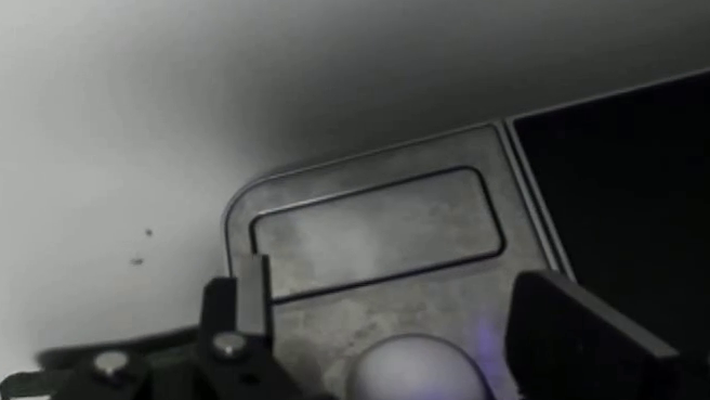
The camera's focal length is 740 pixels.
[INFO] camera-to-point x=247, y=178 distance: 22 cm
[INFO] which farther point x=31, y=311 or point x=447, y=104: point x=31, y=311
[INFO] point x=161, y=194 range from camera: 22 cm
